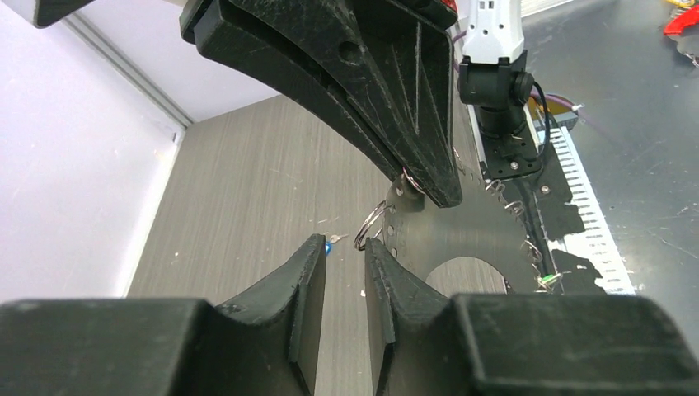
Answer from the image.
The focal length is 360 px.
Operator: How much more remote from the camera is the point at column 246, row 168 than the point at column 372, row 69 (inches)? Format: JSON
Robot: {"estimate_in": 25.3}
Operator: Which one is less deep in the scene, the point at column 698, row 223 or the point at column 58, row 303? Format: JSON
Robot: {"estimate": "point at column 58, row 303"}
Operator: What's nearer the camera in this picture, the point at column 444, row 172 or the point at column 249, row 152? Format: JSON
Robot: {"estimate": "point at column 444, row 172"}
